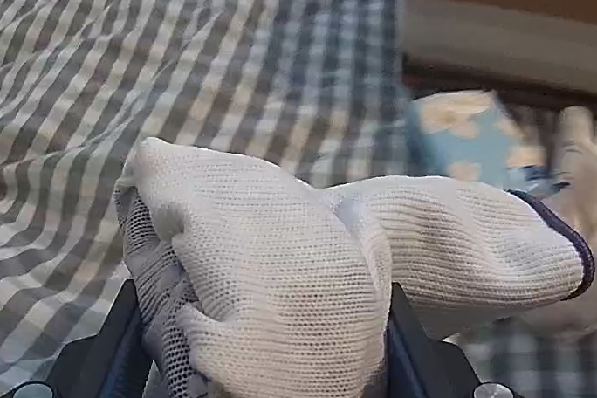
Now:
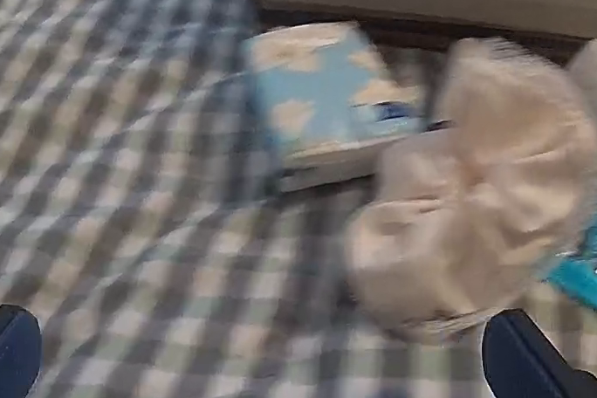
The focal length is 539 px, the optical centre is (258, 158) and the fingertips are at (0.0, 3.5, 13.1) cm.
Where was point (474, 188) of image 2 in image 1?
[592, 236]
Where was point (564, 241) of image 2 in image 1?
out of view
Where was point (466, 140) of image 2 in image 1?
[587, 204]
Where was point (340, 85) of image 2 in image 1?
[494, 150]
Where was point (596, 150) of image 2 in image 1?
out of view
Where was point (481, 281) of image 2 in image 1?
[596, 303]
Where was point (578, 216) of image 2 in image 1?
out of view
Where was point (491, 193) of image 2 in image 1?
out of view
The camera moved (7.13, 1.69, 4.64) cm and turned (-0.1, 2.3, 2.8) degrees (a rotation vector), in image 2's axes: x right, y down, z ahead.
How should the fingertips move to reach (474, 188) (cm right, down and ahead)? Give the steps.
Match in image 1: (592, 236)
Lens distortion: too large to triangulate
Depth by eye ~ 14.2 cm
Right of the camera ~ 6.0 cm
Down from the camera ~ 0.9 cm
From the fingertips = (right, down, depth) - fingertips = (6.0, 0.9, 14.2) - (0.0, 3.5, 13.1) = (6.0, -2.6, 1.1) cm
Between the fingers? no
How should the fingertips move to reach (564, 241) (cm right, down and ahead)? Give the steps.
Match in image 1: out of view, so can't triangulate
Depth by eye ~ 13.8 cm
Right of the camera ~ 8.9 cm
Down from the camera ~ 2.4 cm
From the fingertips = (right, down, depth) - fingertips = (8.9, 2.4, 13.8) - (0.0, 3.5, 13.1) = (8.9, -1.1, 0.7) cm
Between the fingers? no
